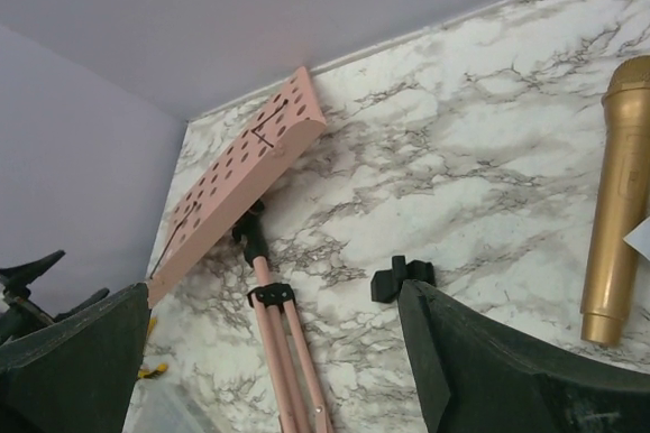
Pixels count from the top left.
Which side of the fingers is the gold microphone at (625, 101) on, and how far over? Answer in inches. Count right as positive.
+10.8
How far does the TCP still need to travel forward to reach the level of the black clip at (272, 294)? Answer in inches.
9.1
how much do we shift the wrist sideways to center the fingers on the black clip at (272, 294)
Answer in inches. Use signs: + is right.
-0.9
